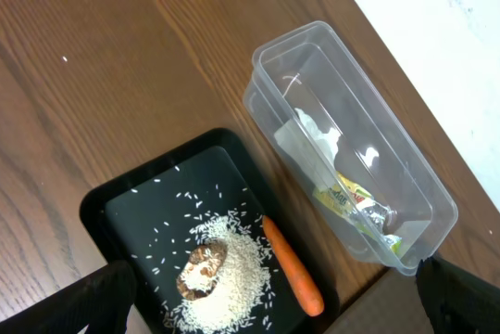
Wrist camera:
What direction, left or right, puts the gripper in line with the black tray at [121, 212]?
=> left
How far to go forward till I'm level with the carrot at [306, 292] in inches? Roughly is fine. Digits only.
=> 8
For this image, determine the depth of the black tray. Use inches. Roughly is fine. Digits only.
=> 13
In the end effector's frame, what is the left/right and up/down move toward the carrot in inches? Roughly is fine. Digits only. Use signs: + is right and down.
=> (1, 9)
